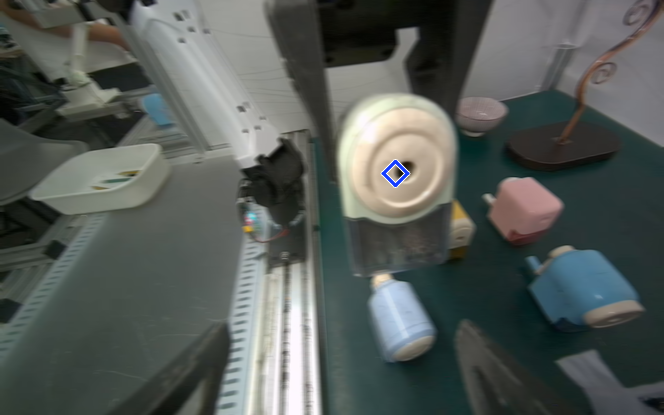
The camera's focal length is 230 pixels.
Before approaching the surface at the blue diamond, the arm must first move 2cm to the right and 6cm up.
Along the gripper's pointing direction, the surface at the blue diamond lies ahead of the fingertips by 3cm.
